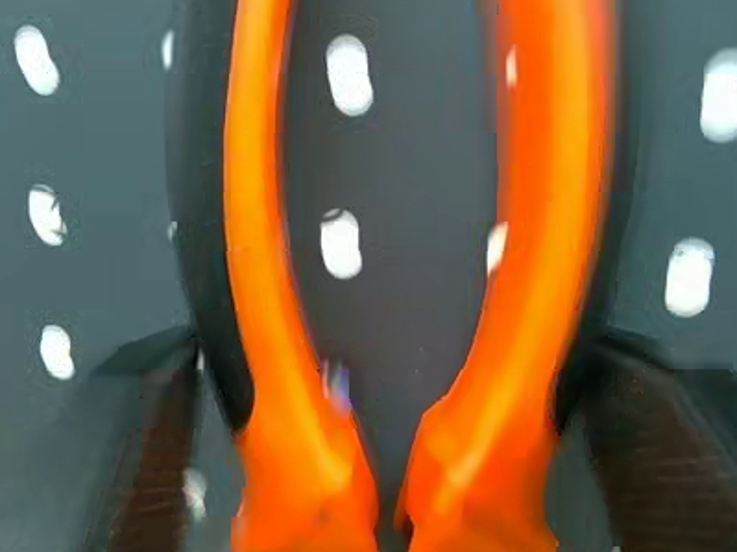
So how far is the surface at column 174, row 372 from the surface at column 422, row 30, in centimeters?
Around 5.1 cm, point to point.
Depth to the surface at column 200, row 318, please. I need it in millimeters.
Looks like 85 mm.
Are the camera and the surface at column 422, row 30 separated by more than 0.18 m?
No
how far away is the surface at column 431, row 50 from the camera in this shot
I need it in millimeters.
Roughly 91 mm.
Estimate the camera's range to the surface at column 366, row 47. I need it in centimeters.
Around 9.1 cm.
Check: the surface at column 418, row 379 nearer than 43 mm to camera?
No
